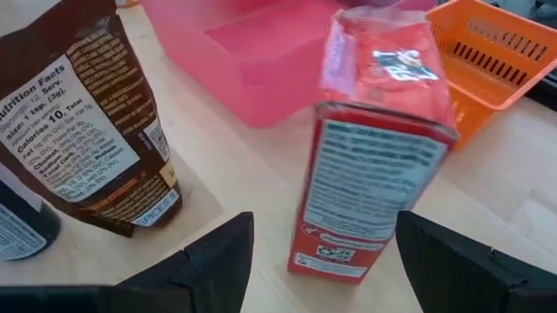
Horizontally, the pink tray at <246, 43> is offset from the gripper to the left.
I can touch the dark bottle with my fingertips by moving 15.5 cm left, 2.7 cm down and 4.6 cm forward.
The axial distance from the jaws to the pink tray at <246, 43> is 27.1 cm.
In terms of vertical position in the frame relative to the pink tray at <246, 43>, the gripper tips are further down.
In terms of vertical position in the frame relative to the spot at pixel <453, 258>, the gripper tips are further up.
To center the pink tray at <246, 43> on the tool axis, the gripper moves 6.5 cm left and 6.9 cm up.
